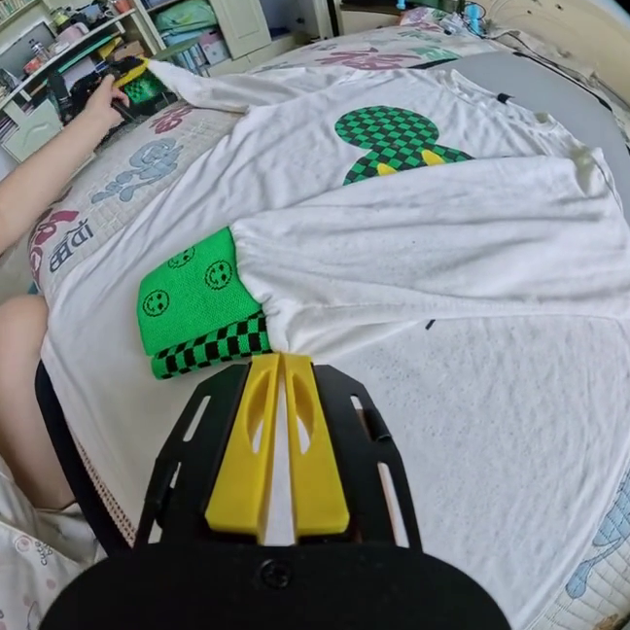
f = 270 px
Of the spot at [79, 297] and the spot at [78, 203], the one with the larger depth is the spot at [78, 203].
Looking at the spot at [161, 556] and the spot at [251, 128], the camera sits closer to the spot at [161, 556].
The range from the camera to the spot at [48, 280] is 25.3 centimetres.
